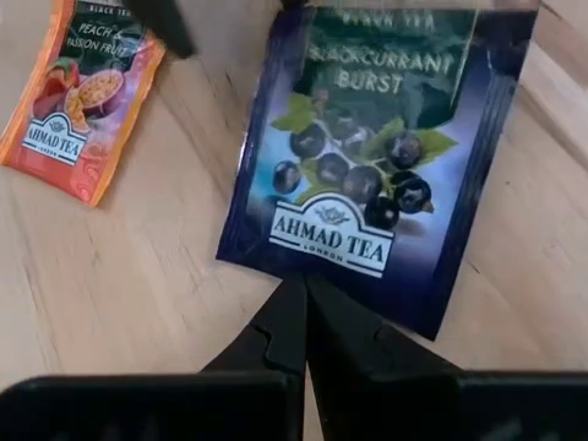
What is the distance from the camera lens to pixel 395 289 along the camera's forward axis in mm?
93

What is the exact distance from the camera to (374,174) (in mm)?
96

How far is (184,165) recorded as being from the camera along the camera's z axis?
12.4 centimetres

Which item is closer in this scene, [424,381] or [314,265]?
[424,381]

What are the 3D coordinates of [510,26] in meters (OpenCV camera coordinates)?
(0.049, -0.044, 0.092)

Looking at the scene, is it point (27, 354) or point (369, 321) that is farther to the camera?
point (27, 354)

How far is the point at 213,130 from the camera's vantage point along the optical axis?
0.402 feet

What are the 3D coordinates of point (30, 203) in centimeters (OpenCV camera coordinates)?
(-9.9, -0.6, 14.2)

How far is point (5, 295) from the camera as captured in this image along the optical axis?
0.139 meters

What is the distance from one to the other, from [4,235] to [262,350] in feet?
0.439

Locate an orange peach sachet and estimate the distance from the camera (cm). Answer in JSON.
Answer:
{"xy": [79, 98], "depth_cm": 14.1}

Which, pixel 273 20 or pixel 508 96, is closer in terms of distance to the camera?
pixel 508 96

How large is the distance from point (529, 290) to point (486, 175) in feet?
0.088

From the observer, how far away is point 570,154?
9.2 cm

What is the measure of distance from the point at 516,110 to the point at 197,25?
0.101 metres

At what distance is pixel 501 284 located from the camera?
0.294 feet

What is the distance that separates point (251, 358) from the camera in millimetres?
61

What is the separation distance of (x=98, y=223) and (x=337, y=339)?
98 mm
